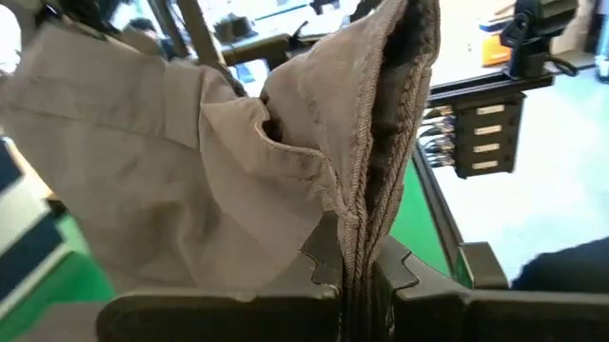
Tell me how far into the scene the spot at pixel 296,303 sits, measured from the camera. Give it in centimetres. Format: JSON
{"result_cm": 3.5}
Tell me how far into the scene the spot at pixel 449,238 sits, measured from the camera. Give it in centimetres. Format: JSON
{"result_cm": 34.8}
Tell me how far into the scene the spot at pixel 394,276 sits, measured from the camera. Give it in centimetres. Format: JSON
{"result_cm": 6.3}
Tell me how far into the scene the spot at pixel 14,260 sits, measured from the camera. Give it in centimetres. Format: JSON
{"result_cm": 42.8}
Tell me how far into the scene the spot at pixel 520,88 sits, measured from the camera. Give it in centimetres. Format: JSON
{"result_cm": 58.3}
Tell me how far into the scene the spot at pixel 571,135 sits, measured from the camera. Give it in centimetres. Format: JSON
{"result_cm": 167.0}
